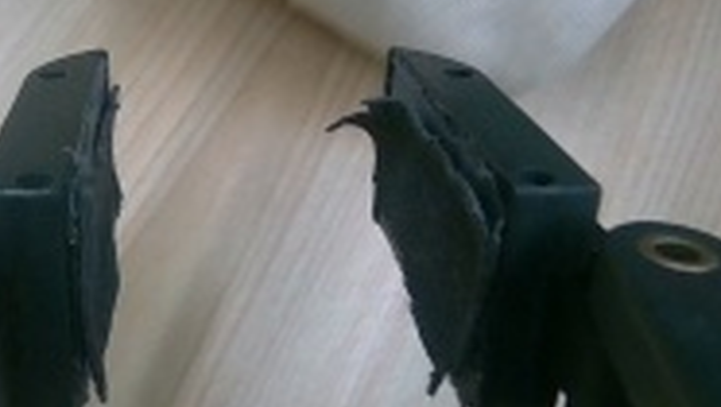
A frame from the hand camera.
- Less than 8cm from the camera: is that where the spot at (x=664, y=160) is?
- No
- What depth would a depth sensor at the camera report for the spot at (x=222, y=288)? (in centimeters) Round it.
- The spot at (x=222, y=288) sits about 15cm away.
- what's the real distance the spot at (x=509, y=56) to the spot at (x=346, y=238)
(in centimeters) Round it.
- Straight line: 4cm.
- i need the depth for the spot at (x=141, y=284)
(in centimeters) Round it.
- The depth is 14cm.
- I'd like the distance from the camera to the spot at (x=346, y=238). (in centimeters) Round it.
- It's about 16cm away.
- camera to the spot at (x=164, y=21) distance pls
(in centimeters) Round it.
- 16cm.
